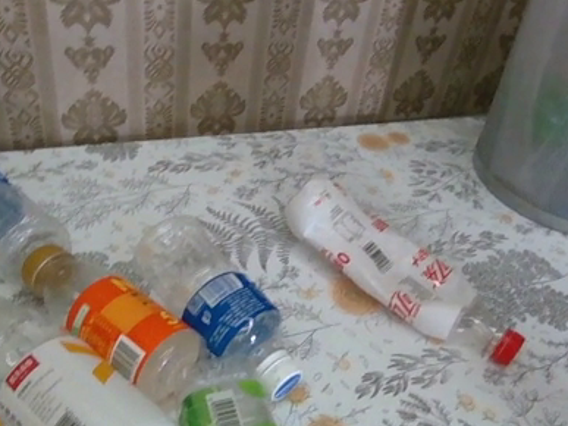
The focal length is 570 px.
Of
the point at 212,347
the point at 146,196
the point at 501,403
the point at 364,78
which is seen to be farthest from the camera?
the point at 364,78

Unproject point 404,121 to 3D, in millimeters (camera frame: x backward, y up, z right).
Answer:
(-819, 130, 171)

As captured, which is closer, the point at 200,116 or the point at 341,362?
the point at 341,362

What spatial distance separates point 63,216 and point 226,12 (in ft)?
0.890

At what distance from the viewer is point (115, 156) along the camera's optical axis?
0.619 m

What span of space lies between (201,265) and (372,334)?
157 mm

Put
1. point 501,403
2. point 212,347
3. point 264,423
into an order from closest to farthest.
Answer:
point 264,423 → point 212,347 → point 501,403

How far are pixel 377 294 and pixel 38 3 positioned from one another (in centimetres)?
40.8

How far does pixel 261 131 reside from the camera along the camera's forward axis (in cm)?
72.9

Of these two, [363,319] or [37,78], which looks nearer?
[363,319]

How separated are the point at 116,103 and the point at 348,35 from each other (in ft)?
0.928

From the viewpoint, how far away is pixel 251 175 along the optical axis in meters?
0.628

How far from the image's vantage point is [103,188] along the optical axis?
57.4 centimetres

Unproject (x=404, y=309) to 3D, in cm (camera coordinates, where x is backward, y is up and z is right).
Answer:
(-47.7, -8.0, 10.1)

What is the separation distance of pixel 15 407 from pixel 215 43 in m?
0.429

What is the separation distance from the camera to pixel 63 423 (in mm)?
315

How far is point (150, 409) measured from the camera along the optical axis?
333 millimetres

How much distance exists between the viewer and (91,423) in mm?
313

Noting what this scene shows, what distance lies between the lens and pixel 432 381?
0.452 meters

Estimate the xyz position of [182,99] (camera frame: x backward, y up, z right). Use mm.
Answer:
(-654, 129, -115)

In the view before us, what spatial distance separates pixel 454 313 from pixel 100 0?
436 millimetres

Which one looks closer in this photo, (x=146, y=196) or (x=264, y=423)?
(x=264, y=423)

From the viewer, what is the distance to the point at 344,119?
2.529ft
